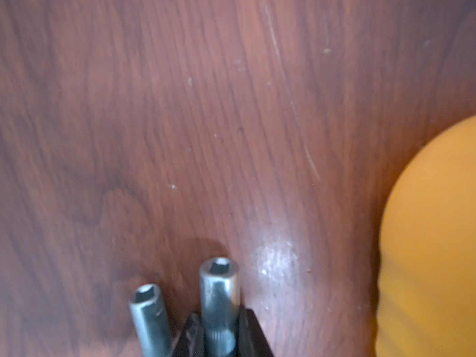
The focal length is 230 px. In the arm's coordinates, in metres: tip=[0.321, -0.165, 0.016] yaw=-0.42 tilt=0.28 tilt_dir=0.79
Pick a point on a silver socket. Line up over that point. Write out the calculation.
Silver socket: at (219, 285)
Where the gripper would land: (224, 313)
Error right in the picture ≈ -0.003 m
Error up in the picture ≈ 0.019 m
Picture right, in the arm's axes = (cos(yaw), sin(yaw)) = (cos(-0.42), sin(-0.42)) = (0.913, -0.408)
Picture up, in the arm's axes = (-sin(yaw), cos(yaw)) = (0.408, 0.913)
Move = error right * picture right + error up * picture up = -0.003 * (0.913, -0.408) + 0.019 * (0.408, 0.913) = (0.005, 0.019) m
Target = tip + move = (0.321, -0.165) + (0.005, 0.019) = (0.326, -0.146) m
Length of the move = sqrt(0.005^2 + 0.019^2) = 0.01965 m
Already lined up (within 0.02 m)? 0.01965 < 0.02, so yes
